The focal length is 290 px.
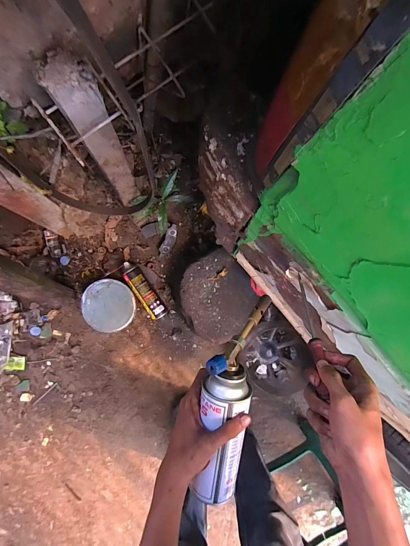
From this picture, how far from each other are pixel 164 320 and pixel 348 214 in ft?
2.815

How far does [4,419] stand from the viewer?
0.998 meters

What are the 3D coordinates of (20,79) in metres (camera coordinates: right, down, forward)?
(-0.242, -0.253, 0.386)

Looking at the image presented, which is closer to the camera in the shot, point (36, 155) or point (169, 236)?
point (36, 155)

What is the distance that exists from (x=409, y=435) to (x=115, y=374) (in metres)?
0.869

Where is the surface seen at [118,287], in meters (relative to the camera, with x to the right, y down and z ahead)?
(-0.297, 0.050, 1.010)

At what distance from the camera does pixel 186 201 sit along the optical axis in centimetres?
103.6

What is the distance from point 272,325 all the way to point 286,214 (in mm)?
782

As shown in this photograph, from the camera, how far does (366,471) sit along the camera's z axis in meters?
0.284

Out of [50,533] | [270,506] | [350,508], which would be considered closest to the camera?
[350,508]

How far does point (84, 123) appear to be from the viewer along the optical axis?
404mm

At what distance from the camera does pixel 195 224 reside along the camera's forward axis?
1061 millimetres

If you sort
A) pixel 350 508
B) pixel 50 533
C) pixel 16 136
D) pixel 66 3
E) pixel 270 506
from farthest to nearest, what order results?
pixel 50 533 > pixel 270 506 > pixel 16 136 > pixel 350 508 > pixel 66 3

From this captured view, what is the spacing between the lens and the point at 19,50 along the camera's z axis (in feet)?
1.080

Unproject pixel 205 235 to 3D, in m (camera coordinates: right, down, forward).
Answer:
(0.003, -0.138, 1.074)

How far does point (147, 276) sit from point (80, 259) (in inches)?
9.57

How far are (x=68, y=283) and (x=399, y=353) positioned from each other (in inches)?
39.84

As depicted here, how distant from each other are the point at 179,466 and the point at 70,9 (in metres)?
0.467

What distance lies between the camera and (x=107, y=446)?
1036mm

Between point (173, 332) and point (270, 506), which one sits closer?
point (270, 506)

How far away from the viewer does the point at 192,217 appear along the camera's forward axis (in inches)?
41.50

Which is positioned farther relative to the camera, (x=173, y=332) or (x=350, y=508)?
(x=173, y=332)

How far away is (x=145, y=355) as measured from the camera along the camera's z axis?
1.070m
